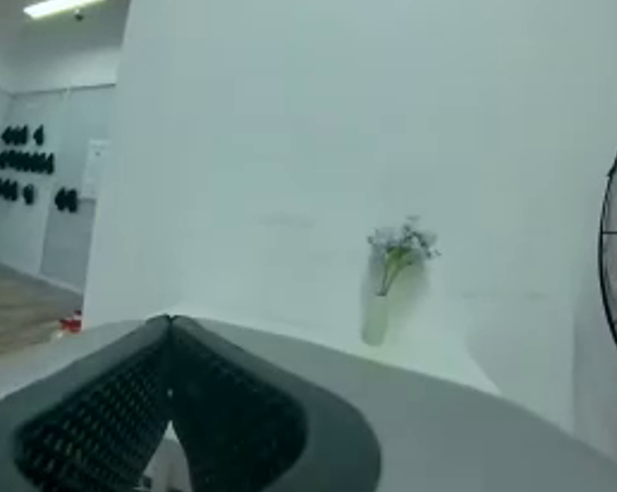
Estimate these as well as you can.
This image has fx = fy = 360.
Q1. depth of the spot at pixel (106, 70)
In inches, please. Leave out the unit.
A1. 124.0

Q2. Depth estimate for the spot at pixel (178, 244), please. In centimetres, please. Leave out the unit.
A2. 114.3

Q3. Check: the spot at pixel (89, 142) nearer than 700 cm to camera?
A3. yes

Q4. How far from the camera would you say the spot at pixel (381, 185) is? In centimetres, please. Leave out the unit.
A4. 105.1

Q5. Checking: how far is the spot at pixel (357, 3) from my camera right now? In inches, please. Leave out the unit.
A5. 41.1

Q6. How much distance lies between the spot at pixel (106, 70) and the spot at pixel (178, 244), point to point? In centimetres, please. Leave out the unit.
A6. 324.0

